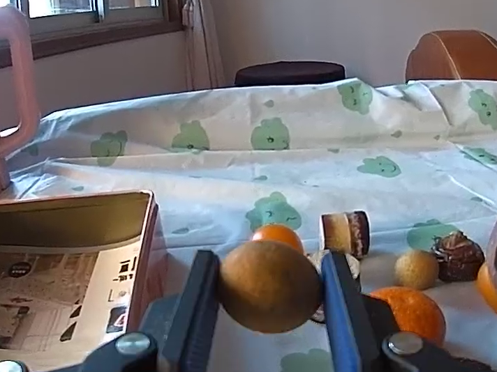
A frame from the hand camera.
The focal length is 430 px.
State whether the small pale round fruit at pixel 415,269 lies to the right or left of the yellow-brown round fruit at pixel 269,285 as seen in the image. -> right
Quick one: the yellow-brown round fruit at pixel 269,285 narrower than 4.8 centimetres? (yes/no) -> Yes
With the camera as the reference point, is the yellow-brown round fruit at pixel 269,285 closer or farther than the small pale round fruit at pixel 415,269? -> closer
